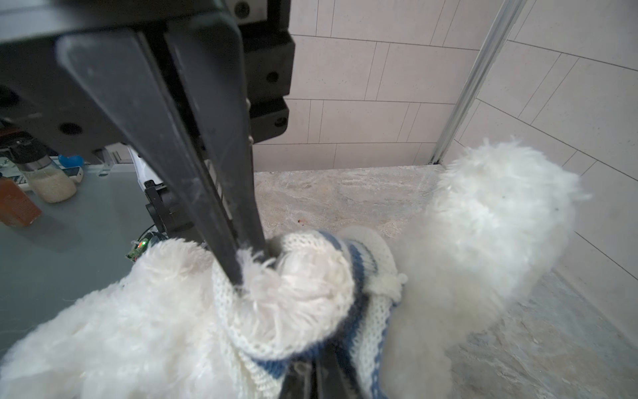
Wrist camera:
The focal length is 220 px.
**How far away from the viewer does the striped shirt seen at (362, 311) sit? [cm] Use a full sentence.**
From where the picture was taken, the striped shirt seen at (362, 311) is about 8.8 cm away.

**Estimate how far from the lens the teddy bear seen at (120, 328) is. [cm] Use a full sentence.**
The distance from the camera to the teddy bear seen at (120, 328) is 10.8 cm.

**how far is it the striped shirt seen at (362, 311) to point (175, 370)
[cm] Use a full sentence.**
Measured in 3D, the distance from the striped shirt seen at (362, 311) to point (175, 370) is 8.8 cm.

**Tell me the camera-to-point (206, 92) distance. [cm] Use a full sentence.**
Along the camera's viewing axis, point (206, 92) is 6.5 cm out.

